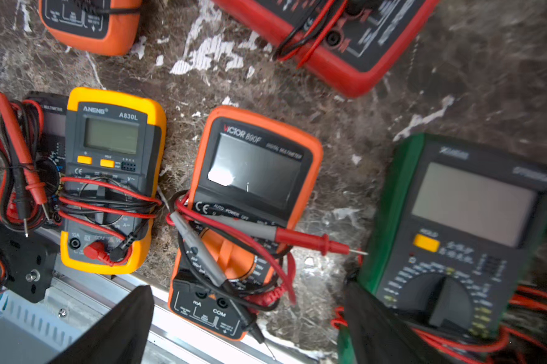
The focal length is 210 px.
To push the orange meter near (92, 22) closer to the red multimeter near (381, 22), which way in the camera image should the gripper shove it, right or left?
Right
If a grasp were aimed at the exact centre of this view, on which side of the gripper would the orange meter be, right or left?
Left
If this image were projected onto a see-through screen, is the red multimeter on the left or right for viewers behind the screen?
Left
